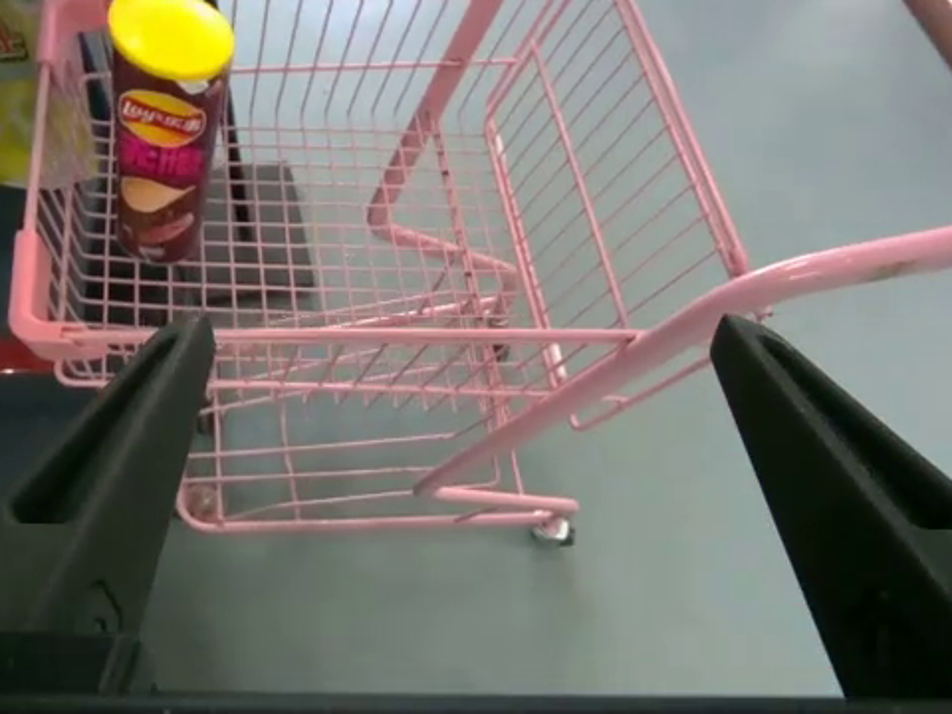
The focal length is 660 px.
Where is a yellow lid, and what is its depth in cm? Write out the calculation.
Pixel: (171, 32)
Endpoints: (114, 40), (235, 40)
Size in pixels = 235 - 114 = 121 px
Physical size: about 6.6 cm
Depth = focal length * physical size / size in pixels = 660 * 6.6 / 121 = 36.0 cm
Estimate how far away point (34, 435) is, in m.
0.942
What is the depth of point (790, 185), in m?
1.601
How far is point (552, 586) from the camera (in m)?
1.107
